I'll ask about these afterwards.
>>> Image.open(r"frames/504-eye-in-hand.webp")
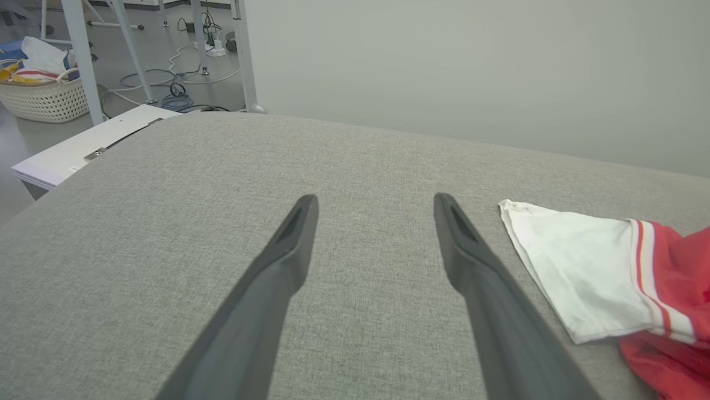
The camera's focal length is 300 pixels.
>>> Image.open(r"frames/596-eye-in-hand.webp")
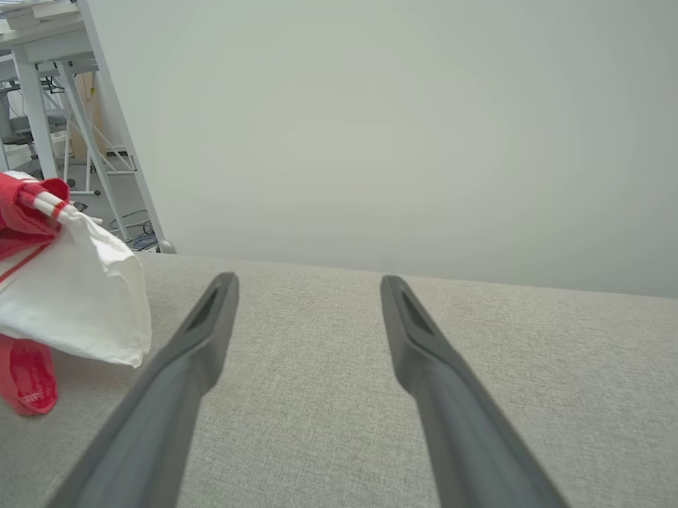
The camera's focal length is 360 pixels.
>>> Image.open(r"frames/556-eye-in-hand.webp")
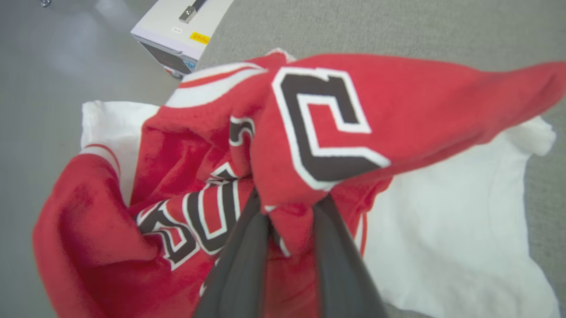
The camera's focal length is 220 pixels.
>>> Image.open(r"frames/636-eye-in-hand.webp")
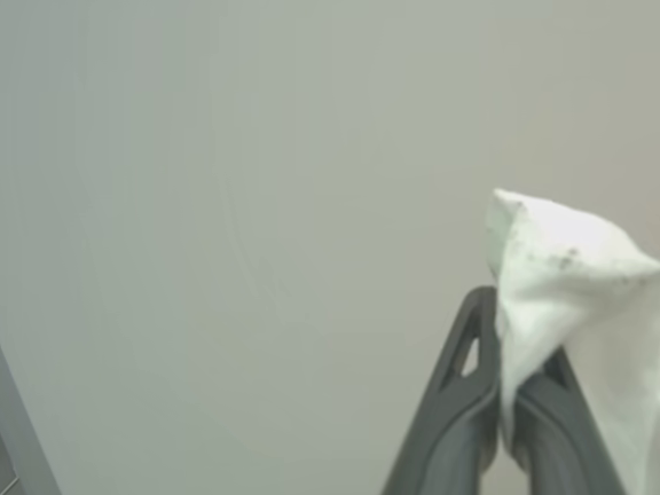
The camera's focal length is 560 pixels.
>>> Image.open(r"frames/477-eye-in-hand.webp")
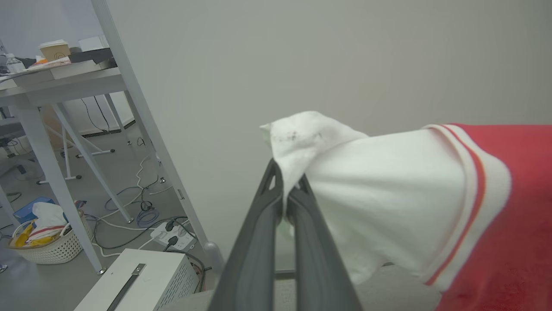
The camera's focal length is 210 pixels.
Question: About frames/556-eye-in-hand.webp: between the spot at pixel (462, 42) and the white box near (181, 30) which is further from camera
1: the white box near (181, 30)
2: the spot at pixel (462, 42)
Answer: 1

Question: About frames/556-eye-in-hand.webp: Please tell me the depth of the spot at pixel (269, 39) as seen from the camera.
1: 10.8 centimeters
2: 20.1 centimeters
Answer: 2

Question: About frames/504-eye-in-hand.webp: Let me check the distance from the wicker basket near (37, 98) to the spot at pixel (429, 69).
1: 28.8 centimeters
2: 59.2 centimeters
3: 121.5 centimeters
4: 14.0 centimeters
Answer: 3

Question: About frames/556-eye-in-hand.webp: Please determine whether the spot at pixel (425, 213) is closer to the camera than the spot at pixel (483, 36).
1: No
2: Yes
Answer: 2

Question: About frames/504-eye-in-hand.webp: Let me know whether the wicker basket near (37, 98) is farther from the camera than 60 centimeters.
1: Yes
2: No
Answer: 1

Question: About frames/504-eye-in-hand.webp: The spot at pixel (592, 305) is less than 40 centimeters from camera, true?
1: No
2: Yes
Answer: 2

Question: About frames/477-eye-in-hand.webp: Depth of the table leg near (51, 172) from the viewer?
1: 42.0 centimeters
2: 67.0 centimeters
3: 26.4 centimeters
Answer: 2

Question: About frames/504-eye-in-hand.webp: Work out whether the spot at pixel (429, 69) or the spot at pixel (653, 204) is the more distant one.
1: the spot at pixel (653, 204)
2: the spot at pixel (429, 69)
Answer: 2

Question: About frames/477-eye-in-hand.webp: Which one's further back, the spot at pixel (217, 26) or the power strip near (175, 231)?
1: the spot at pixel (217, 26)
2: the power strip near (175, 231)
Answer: 2

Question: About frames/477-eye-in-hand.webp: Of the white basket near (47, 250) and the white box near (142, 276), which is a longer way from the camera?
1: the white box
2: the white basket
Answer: 2

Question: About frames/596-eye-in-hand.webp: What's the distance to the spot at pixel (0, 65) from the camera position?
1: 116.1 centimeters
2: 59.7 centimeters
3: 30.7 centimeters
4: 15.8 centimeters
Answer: 1

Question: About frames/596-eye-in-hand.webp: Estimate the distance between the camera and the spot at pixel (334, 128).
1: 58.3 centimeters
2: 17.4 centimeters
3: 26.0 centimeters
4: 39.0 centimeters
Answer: 1

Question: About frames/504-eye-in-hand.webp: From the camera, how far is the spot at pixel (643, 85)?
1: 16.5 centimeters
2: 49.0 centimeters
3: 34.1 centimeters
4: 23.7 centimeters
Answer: 2

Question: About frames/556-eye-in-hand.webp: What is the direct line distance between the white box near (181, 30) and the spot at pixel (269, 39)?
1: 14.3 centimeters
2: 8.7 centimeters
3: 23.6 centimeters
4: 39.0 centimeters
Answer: 4

